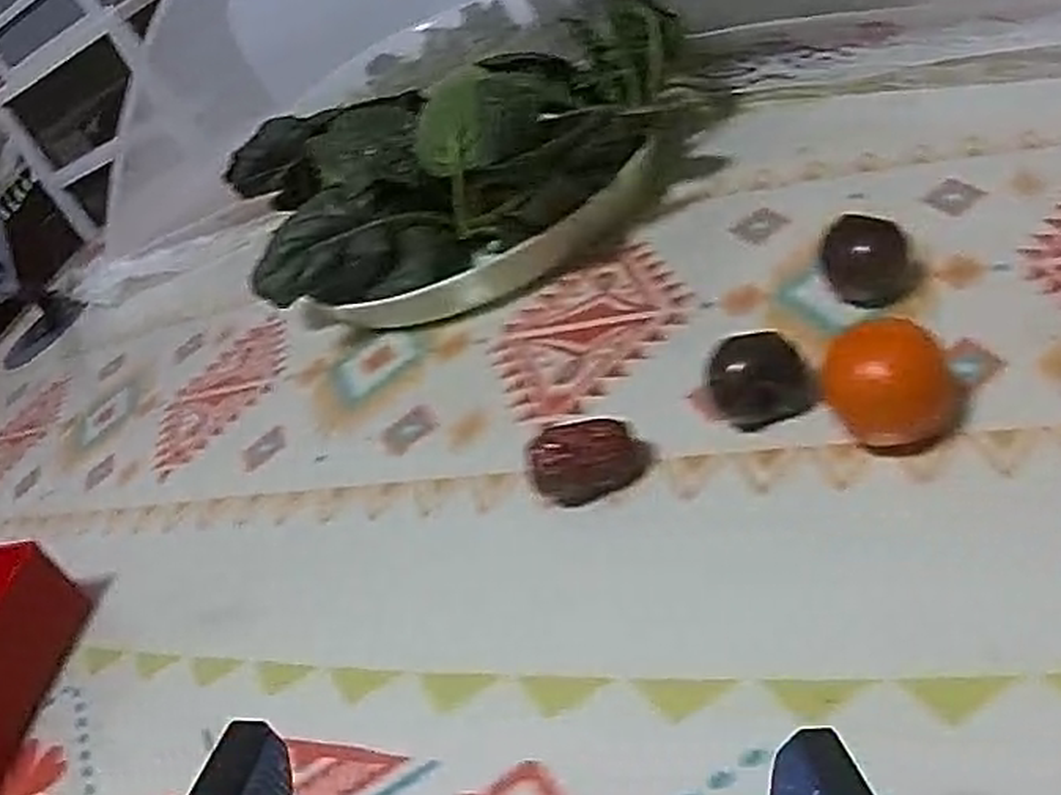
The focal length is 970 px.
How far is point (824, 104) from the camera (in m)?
0.372
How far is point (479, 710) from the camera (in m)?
0.232
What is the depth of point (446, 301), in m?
0.360
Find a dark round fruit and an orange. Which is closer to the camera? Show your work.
Dark round fruit: at (756, 373), depth ≈ 24.5 cm
Orange: at (887, 380), depth ≈ 21.7 cm
Comparison: 21.7 < 24.5
Closer to the camera: orange
